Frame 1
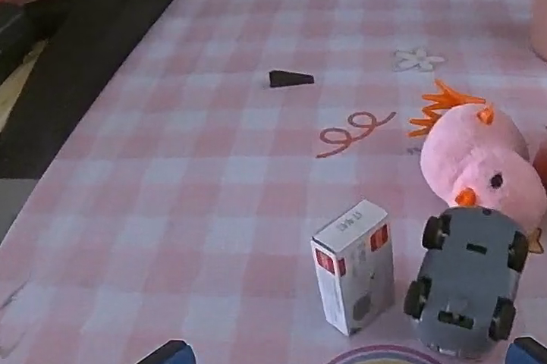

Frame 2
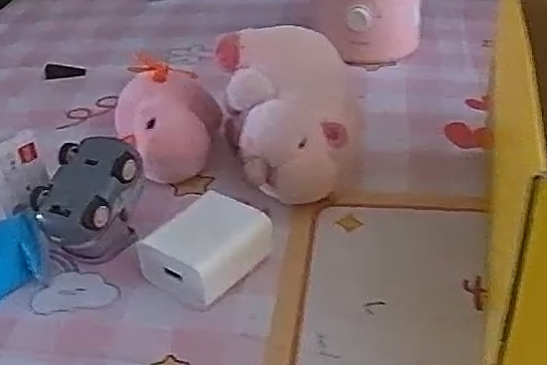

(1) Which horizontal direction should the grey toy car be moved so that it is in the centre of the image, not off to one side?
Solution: right
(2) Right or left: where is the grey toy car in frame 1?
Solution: right
